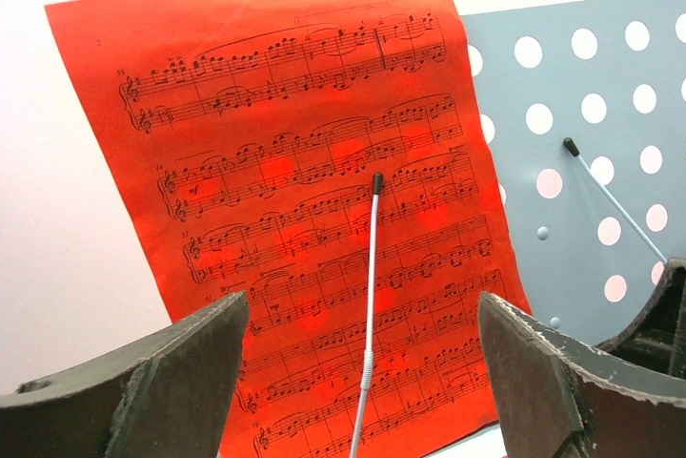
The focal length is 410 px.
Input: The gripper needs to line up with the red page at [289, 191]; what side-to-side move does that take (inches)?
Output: left by 1.8 in
